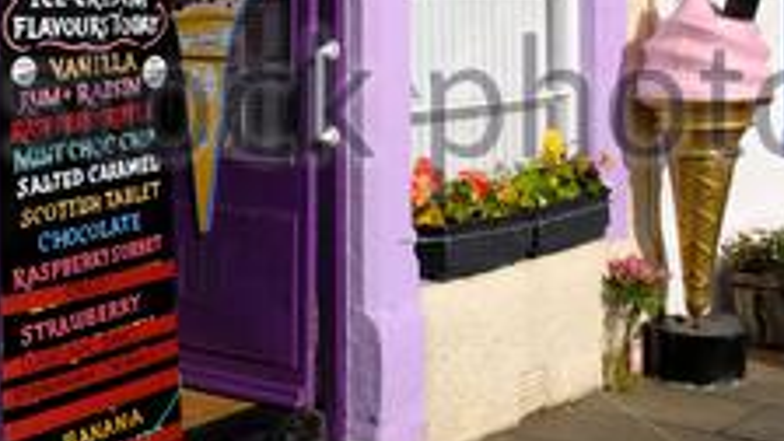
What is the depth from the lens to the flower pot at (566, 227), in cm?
721.1
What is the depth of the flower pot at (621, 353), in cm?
759.0
